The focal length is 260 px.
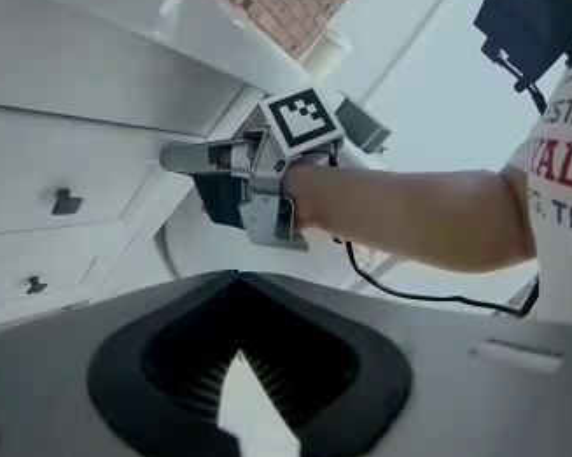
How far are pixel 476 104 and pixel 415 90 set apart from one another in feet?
1.073

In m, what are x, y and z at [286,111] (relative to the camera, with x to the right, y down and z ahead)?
(0.003, -0.106, 0.225)

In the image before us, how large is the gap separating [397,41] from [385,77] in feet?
0.743

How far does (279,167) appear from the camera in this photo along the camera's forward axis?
8.76 inches

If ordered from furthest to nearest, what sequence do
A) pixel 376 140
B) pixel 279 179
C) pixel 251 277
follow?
pixel 376 140, pixel 279 179, pixel 251 277

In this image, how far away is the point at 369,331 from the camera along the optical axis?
78 mm

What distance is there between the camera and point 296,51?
4.299 feet

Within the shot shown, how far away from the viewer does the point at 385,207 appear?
24.4 centimetres

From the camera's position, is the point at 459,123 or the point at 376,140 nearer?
the point at 376,140

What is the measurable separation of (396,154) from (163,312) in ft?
4.755

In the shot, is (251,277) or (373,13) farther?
(373,13)

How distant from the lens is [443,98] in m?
1.183

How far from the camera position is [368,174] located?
0.821ft

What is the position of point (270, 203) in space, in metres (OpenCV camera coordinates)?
(-0.014, -0.022, 0.246)

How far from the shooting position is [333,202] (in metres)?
0.255

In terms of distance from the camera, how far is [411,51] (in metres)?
1.164

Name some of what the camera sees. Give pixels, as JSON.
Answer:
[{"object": "drawer", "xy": [2, 191]}]

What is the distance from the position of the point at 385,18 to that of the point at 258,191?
155.8 cm
